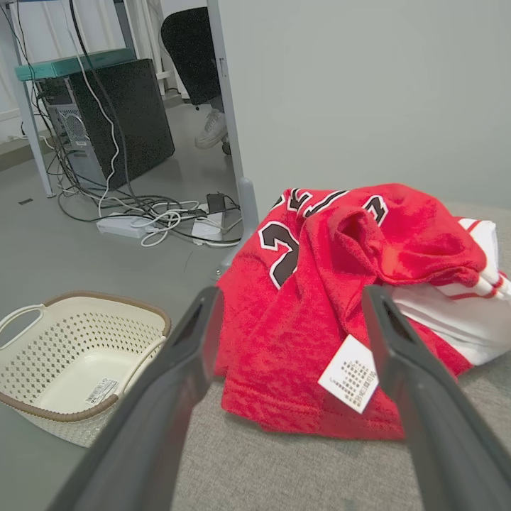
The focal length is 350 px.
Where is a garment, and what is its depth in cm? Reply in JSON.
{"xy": [343, 240], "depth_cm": 19.6}
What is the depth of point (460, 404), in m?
0.07
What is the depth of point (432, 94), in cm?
60.8
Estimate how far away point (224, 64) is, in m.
0.73
